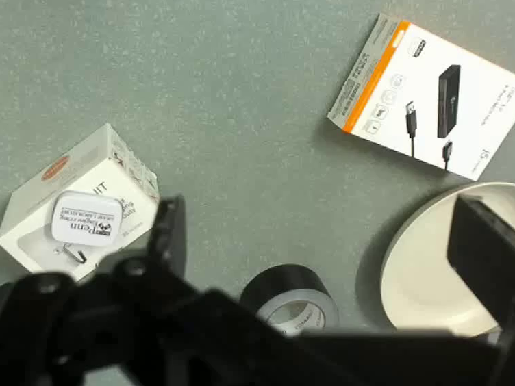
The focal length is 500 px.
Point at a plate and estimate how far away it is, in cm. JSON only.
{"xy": [427, 300], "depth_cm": 71.5}
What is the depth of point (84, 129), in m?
0.528
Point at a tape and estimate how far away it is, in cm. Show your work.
Location: (285, 294)
Edges: (258, 275), (332, 326)
Size in the image = sqrt((332 - 258)**2 + (326 - 275)**2) = 90 px
Actual size ~ 11.3 cm
Depth = focal length * actual size / size in the image = 500 * 11.3 / 90 = 62.8 cm
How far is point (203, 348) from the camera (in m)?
0.085
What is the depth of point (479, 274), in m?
0.142
